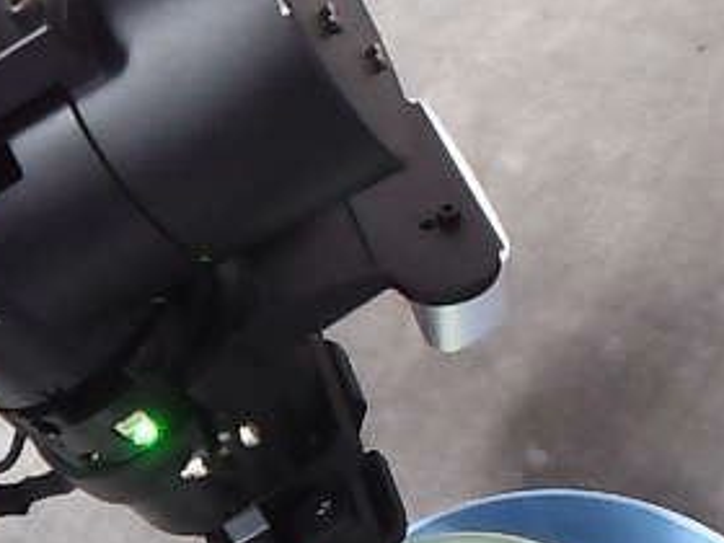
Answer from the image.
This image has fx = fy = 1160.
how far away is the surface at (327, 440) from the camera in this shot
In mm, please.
284
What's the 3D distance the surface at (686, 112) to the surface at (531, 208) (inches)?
2.9
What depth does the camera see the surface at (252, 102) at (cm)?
20.3
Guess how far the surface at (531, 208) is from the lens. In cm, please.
49.0
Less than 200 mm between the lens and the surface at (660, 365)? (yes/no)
No.
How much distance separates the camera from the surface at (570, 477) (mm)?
408
